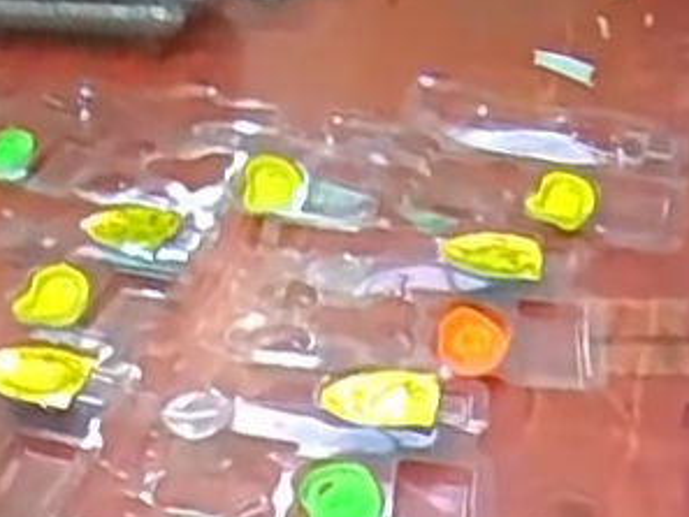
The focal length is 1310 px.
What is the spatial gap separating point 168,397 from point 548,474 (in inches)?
6.82

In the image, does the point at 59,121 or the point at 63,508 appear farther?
the point at 59,121

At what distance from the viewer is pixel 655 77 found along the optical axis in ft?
2.94

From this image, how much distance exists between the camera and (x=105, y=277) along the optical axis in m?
0.69

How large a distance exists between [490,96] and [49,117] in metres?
0.28

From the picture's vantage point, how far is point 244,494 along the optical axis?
561 mm

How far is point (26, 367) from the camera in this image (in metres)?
0.61

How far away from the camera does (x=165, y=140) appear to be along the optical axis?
0.82m

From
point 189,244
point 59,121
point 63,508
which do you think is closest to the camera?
point 63,508

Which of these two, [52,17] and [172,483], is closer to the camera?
[172,483]

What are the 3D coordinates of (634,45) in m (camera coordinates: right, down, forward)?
(0.203, -0.149, 0.944)

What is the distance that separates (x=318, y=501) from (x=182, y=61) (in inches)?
17.99

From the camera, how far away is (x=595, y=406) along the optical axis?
0.61 metres

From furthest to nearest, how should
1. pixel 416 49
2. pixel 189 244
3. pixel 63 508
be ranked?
1. pixel 416 49
2. pixel 189 244
3. pixel 63 508

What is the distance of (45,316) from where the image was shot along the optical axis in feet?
2.17

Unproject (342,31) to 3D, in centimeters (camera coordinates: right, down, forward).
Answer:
(-0.2, -16.3, 95.3)

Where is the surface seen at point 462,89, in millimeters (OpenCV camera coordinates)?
(74, -107, 843)

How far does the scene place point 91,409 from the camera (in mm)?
589

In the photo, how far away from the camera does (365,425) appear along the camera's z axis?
0.58 metres

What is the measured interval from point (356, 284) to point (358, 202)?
0.07 metres

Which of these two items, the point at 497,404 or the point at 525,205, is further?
the point at 525,205

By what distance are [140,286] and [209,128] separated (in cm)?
16.1

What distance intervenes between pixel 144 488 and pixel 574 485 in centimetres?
18.5
